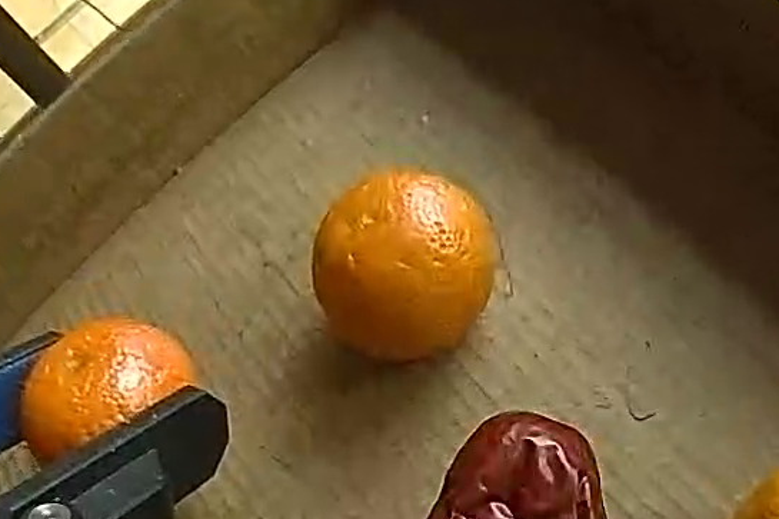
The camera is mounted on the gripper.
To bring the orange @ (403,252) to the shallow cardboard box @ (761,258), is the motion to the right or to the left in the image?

right

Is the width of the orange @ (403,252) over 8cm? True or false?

false

